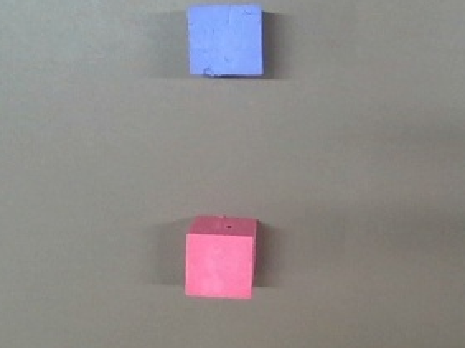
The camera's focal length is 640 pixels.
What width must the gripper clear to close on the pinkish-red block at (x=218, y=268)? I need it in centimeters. 6.0 centimeters
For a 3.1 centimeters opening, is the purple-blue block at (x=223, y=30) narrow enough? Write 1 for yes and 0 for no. 0
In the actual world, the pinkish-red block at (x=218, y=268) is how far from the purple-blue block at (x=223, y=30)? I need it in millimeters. 209 millimeters
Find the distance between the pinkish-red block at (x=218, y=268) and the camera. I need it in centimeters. 57.5 centimeters
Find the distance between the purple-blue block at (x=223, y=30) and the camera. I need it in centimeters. 54.0 centimeters
